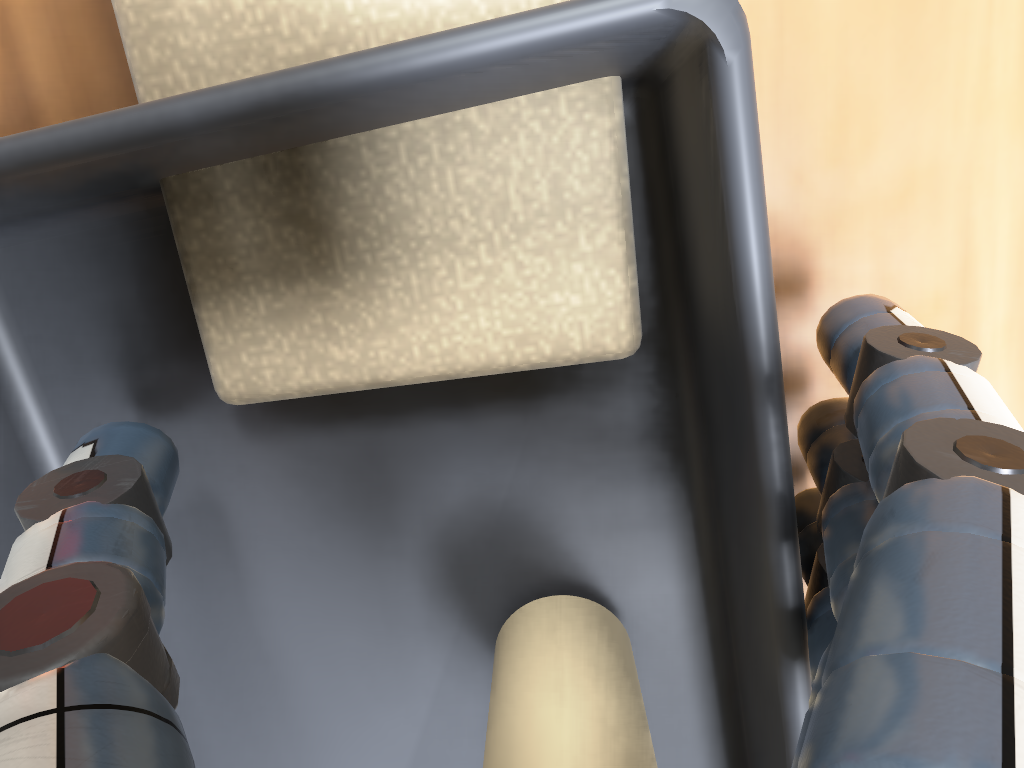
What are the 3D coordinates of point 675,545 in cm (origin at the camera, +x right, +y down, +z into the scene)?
(4.3, 4.2, 16.2)

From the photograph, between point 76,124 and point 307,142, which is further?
point 307,142

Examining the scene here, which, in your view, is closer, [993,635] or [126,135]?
[993,635]

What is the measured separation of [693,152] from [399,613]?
0.445 feet

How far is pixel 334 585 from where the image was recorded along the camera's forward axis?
169mm

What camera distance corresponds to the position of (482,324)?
0.445ft

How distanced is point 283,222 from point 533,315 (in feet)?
0.185

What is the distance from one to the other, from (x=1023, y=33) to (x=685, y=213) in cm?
8.4

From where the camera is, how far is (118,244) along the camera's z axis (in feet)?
0.484

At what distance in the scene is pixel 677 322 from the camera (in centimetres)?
14.6

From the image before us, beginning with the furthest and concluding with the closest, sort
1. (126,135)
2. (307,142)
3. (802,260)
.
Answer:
(802,260) > (307,142) > (126,135)

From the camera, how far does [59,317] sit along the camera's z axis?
0.153 m

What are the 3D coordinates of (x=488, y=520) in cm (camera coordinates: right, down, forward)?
(-0.6, 3.6, 16.2)

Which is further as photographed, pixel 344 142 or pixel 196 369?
pixel 196 369

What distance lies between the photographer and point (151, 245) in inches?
5.79

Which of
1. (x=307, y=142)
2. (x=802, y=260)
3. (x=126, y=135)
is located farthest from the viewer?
(x=802, y=260)

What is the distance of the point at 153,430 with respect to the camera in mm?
131

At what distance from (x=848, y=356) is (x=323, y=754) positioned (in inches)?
7.04

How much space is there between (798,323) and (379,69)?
11.1 cm

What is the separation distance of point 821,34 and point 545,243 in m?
0.075

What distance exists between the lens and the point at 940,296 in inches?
5.81

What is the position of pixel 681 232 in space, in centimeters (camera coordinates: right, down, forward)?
(3.7, -3.3, 13.4)

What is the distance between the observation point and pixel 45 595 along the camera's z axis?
83mm
